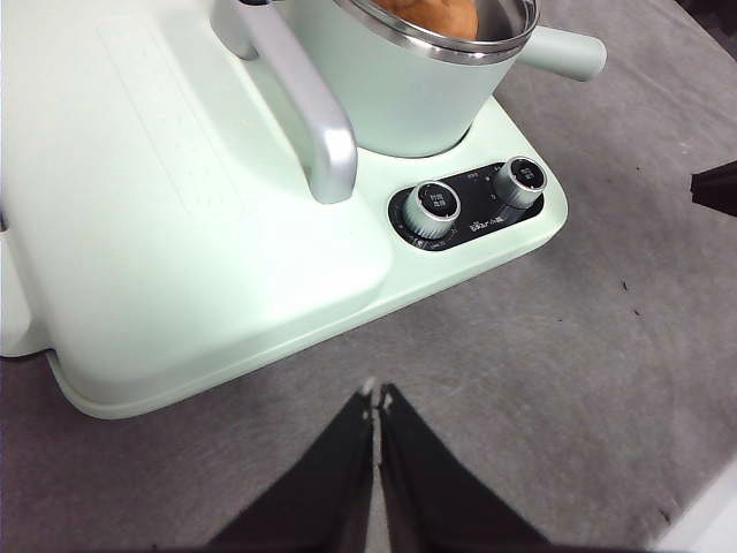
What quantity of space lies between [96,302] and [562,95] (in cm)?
51.7

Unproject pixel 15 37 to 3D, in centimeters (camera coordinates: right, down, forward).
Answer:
(-19.2, -12.7, 27.6)

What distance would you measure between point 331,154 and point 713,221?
0.47 meters

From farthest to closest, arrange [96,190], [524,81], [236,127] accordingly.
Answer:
1. [524,81]
2. [236,127]
3. [96,190]

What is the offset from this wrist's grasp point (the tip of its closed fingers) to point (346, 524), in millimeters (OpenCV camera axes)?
(-6, 9, -42)

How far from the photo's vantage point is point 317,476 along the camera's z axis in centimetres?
8.2

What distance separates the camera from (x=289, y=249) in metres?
0.26

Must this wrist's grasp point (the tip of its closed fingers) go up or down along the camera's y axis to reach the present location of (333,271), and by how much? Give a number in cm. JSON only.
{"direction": "up", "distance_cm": 3.3}

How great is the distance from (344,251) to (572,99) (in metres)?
0.42

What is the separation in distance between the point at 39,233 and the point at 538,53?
0.34 metres

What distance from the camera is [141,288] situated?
0.753 feet

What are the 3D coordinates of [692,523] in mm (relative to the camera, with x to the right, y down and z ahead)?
(216, 169, 359)

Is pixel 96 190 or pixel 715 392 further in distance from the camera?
pixel 715 392

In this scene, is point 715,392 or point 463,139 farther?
point 715,392

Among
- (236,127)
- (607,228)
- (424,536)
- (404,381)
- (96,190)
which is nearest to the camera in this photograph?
(424,536)

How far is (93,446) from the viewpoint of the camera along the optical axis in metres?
0.27

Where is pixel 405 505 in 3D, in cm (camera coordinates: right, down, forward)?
(0.4, 3.6, 8.2)

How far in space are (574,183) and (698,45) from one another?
43.1 cm

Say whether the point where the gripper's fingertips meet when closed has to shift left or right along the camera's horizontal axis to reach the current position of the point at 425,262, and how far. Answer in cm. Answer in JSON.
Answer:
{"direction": "right", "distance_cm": 2.9}

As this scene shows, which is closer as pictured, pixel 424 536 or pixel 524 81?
pixel 424 536

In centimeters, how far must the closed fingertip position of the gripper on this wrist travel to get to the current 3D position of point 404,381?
22.4

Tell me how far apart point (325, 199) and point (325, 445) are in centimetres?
20.0

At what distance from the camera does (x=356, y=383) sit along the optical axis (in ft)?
1.09

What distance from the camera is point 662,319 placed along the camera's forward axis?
448mm

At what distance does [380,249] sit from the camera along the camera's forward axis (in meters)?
0.28

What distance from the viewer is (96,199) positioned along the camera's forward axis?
0.798 ft

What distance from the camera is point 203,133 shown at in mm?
283
